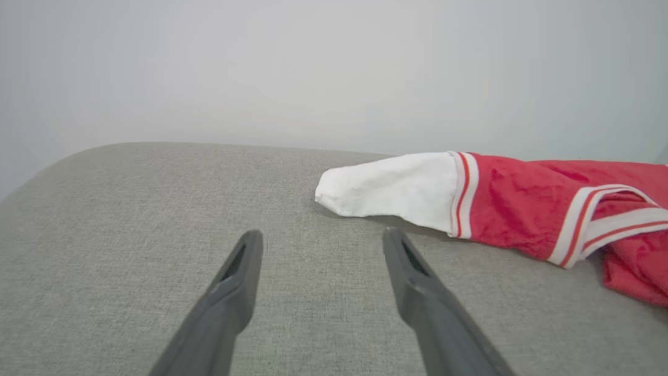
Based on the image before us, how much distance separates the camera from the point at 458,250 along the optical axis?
9.53 inches

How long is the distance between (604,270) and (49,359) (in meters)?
0.379

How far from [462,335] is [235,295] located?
2.11 inches

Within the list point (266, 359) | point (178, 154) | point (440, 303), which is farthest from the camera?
point (178, 154)

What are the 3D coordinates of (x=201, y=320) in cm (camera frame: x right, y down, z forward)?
(-2.9, 3.0, 6.6)

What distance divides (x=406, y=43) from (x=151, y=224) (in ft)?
1.335

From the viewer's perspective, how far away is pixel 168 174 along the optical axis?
31.5 cm

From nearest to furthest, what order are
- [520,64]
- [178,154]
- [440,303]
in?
[440,303] < [178,154] < [520,64]

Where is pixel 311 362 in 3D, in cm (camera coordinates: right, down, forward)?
(-1.2, 9.6, 16.5)

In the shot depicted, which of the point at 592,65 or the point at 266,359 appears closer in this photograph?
the point at 266,359

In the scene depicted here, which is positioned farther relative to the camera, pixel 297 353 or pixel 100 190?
pixel 100 190

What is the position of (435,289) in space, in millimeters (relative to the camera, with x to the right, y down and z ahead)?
(26, 26, 78)

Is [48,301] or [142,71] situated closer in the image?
[48,301]

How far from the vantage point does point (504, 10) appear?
1.419 ft

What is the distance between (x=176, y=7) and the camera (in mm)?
406

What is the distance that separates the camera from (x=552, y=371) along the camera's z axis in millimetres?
171

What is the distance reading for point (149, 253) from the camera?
22.1cm

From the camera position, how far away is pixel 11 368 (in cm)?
14.9

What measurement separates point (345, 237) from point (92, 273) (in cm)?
18.6

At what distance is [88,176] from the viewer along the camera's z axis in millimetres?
312

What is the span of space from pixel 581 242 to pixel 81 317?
34.3 centimetres

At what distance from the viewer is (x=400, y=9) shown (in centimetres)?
42.3

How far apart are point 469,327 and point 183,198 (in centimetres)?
27.4
